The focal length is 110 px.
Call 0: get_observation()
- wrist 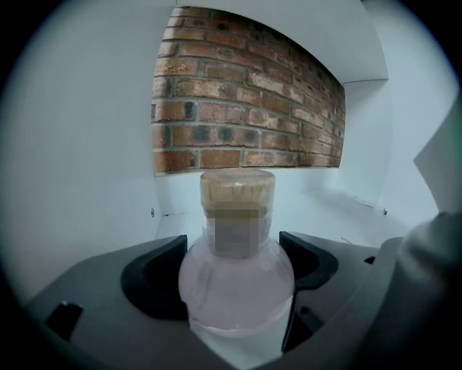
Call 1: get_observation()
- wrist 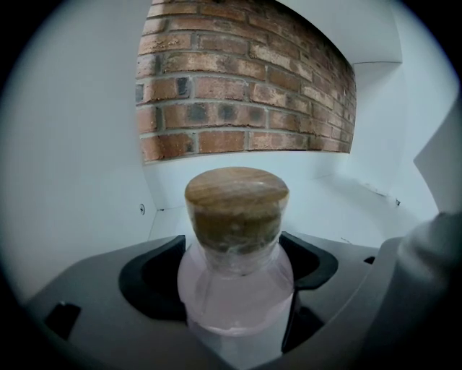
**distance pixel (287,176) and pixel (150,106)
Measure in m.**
0.331

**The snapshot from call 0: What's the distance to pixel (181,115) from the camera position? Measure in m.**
0.217

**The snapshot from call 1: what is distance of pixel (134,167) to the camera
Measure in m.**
0.112

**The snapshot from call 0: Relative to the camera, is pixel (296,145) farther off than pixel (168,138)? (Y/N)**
Y

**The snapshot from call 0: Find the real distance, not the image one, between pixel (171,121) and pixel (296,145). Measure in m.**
0.404

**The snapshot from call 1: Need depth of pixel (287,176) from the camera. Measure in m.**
0.243

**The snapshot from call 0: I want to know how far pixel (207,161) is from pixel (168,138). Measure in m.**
0.111

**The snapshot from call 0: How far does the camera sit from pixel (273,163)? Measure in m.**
0.345

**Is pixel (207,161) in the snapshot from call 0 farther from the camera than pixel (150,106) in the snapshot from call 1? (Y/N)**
Y

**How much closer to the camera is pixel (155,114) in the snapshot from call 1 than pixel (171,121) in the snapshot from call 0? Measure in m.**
0.045

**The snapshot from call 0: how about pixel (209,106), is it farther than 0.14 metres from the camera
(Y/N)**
Y

